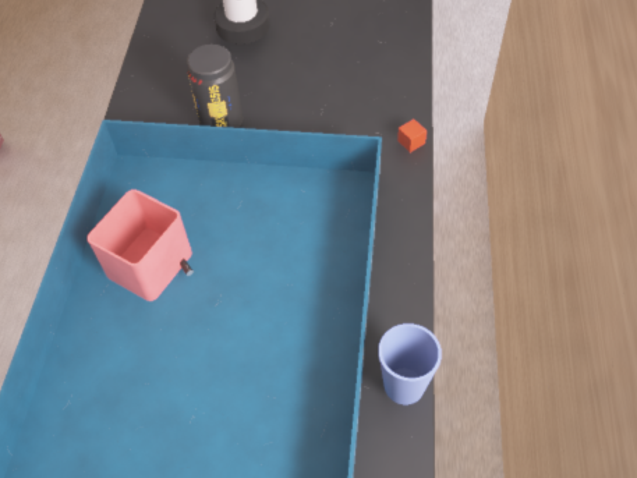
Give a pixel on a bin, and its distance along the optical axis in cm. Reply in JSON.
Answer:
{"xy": [134, 241], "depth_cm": 100.1}

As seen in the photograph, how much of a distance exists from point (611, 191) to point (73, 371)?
2.450 feet

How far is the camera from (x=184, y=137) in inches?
41.04

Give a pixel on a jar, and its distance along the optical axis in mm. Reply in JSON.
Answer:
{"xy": [215, 87], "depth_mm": 1021}

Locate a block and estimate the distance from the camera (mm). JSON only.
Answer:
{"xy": [411, 135], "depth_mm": 1062}

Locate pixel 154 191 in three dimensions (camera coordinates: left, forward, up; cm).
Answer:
(23.9, 105.2, 6.9)

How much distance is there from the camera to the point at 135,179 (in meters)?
1.07

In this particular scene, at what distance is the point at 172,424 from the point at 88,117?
5.445 feet

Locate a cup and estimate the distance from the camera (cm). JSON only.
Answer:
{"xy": [409, 360], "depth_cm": 87.3}

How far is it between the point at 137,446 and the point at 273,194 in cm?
39.2

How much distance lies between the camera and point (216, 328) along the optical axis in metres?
0.93

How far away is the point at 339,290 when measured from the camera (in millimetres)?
952

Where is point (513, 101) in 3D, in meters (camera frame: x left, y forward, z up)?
(-0.466, 1.754, 0.330)

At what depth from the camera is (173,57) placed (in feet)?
3.98

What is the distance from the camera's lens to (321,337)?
915 mm

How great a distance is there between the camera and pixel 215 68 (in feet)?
3.30

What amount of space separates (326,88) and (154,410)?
22.55 inches

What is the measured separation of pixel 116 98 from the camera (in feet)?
3.82
